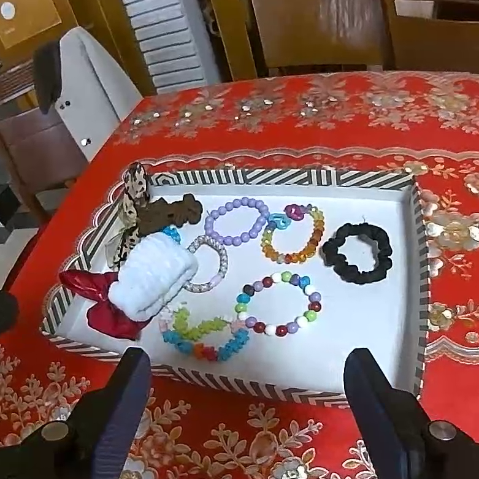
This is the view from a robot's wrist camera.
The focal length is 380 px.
width across the black scrunchie = 6.3 centimeters
the black scrunchie z distance from camera = 34.7 centimeters
